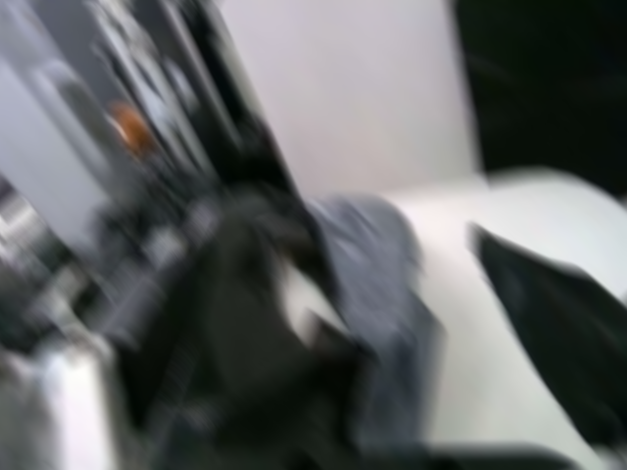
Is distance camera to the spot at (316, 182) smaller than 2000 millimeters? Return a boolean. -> true
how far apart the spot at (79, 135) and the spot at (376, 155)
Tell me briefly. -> Close to 1431 millimeters.
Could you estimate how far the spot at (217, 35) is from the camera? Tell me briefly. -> It's 1311 millimeters away.
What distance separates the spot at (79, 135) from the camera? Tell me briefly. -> It's about 1439 millimeters away.
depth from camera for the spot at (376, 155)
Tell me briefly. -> Estimated at 662 millimeters.
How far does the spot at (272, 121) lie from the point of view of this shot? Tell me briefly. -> That's 891 millimeters.
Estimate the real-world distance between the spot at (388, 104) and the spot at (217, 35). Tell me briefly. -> roughly 1007 millimeters
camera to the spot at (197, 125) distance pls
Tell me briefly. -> 1231 millimeters, roughly.
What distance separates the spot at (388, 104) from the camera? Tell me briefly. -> Roughly 571 millimeters from the viewpoint.
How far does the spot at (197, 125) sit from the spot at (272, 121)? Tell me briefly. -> Roughly 481 millimeters.
